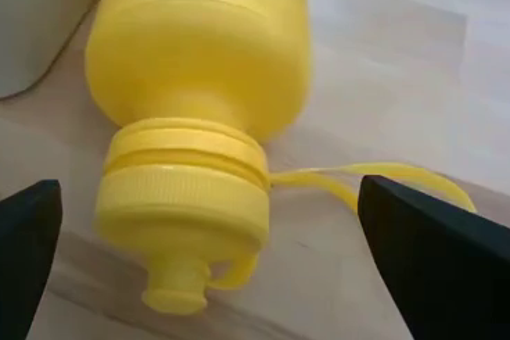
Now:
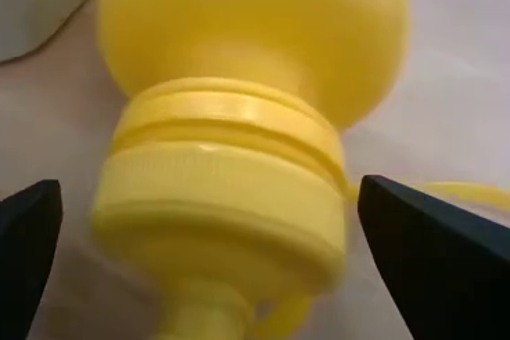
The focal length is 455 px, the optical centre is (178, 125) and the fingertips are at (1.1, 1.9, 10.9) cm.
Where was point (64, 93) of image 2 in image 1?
[61, 118]
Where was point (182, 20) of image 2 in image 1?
[149, 75]
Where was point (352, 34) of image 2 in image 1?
[269, 77]
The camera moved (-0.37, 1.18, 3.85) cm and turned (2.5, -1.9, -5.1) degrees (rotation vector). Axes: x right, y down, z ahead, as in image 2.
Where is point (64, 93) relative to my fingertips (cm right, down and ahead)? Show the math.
In image 1: (61, 118)
Lens distortion: small
With the camera's turn undone = (61, 118) rotated by (-2.5, 1.9, 5.1) degrees = (77, 128)
Parallax in y = 128 - 93 = 35 px
Pixels from centre = 128 - 125 = 3 px
Depth = (focal length * move down - pixels from centre * move ahead) / parallax = (455 * 1.18 - 3 * 3.85) / 35 = (536.9 - 11.55) / 35 = 525.35 / 35 = 15.0 cm
Right of the camera = (x - centre x) * depth / focal length = (64 - 178) * 15.0 / 455 = -3.8 cm
Down from the camera = (y - centre y) * depth / focal length = (93 - 125) * 15.0 / 455 = -1.1 cm
Offset = (right, down, depth) - fingertips = (-3.8, -1.1, 15.0) - (1.1, 1.9, 10.9) = (-4.9, -3.0, 4.1) cm
If I closed now, would that point be between the fingertips? no
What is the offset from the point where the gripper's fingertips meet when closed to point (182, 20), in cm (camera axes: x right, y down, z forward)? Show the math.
In image 1: (149, 75)
Lens distortion: small
With the camera's turn undone = (149, 75) rotated by (-2.5, 1.9, 5.1) degrees = (168, 93)
Parallax in y = 93 - 20 = 73 px
Pixels from centre = 93 - 125 = -32 px
Depth = (focal length * move down - pixels from centre * move ahead) / parallax = (455 * 1.18 - (-32) * 3.85) / 73 = (536.9 - (-123.2)) / 73 = 660.1 / 73 = 9.0 cm
Right of the camera = (x - centre x) * depth / focal length = (182 - 178) * 9.0 / 455 = 0.1 cm
Down from the camera = (y - centre y) * depth / focal length = (20 - 125) * 9.0 / 455 = -2.1 cm
Offset = (right, down, depth) - fingertips = (0.1, -2.1, 9.0) - (1.1, 1.9, 10.9) = (-1.0, -4.0, -1.9) cm
If I closed now, would that point be between the fingertips? no
